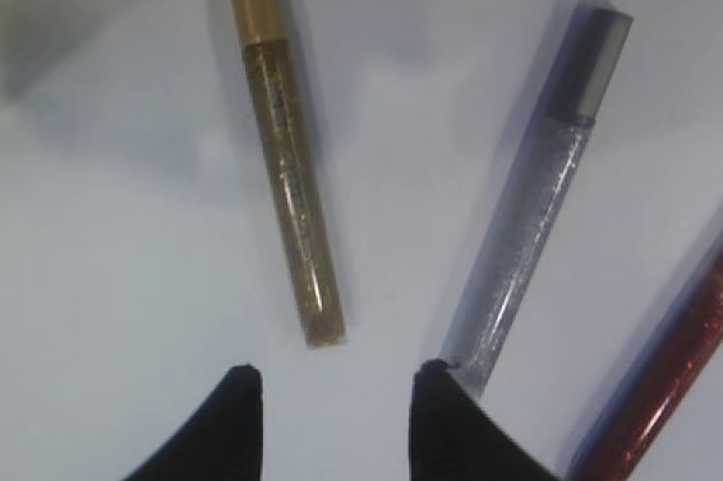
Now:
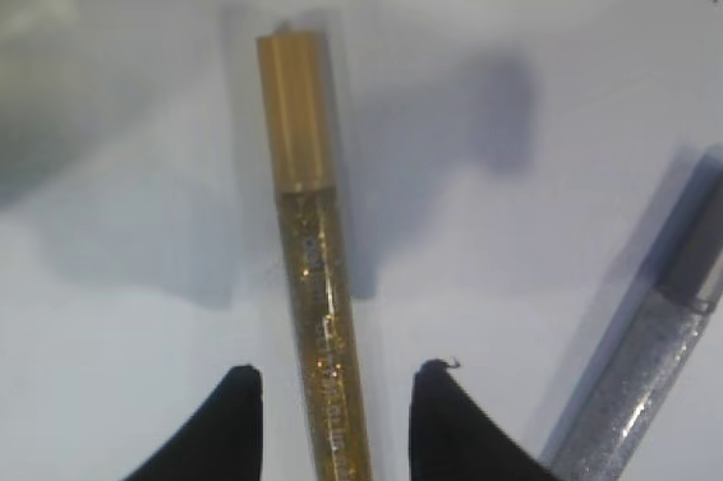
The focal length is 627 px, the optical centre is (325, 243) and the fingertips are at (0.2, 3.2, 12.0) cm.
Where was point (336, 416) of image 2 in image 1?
[303, 229]
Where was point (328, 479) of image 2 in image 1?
[302, 285]
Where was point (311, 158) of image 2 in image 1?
[265, 12]
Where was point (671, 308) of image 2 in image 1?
[559, 125]
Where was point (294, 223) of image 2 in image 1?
[257, 69]
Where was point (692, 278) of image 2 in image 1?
[572, 98]
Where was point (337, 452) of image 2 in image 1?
[307, 260]
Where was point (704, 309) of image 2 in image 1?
[584, 123]
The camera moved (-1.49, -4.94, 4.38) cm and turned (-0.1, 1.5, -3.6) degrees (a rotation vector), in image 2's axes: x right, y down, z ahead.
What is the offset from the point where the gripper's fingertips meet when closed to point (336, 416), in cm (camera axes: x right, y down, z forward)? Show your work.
In image 1: (303, 229)
Lens distortion: small
Corrected for the turn = (303, 229) rotated by (0.1, -1.5, 3.6) degrees = (288, 226)
Parallax in y = 226 - 416 = -190 px
Pixels from centre = 226 - 243 = -17 px
Depth = (focal length * move down - pixels from centre * move ahead) / parallax = (627 * (-4.94) - (-17) * 4.38) / (-190) = (-3097.38 - (-74.46)) / (-190) = -3022.92 / (-190) = 15.9 cm
Right of the camera = (x - centre x) * depth / focal length = (336 - 325) * 15.9 / 627 = 0.3 cm
Down from the camera = (y - centre y) * depth / focal length = (416 - 243) * 15.9 / 627 = 4.4 cm
From the fingertips = (right, down, depth) - fingertips = (0.3, 4.4, 15.9) - (0.2, 3.2, 12.0) = (0.1, 1.2, 3.9) cm
Would closing now pinch that exact spot? no
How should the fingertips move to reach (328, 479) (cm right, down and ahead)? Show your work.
In image 1: (302, 285)
Lens distortion: small
Corrected for the turn = (302, 285) rotated by (0.1, -1.5, 3.6) degrees = (283, 282)
Parallax in y = 282 - 479 = -197 px
Pixels from centre = 282 - 243 = 39 px
Depth = (focal length * move down - pixels from centre * move ahead) / parallax = (627 * (-4.94) - 39 * 4.38) / (-197) = (-3097.38 - 170.82) / (-197) = -3268.2 / (-197) = 16.6 cm
Right of the camera = (x - centre x) * depth / focal length = (328 - 325) * 16.6 / 627 = 0.1 cm
Down from the camera = (y - centre y) * depth / focal length = (479 - 243) * 16.6 / 627 = 6.2 cm
From the fingertips = (right, down, depth) - fingertips = (0.1, 6.2, 16.6) - (0.2, 3.2, 12.0) = (-0.1, 3.0, 4.6) cm
Would closing now pinch that exact spot? no
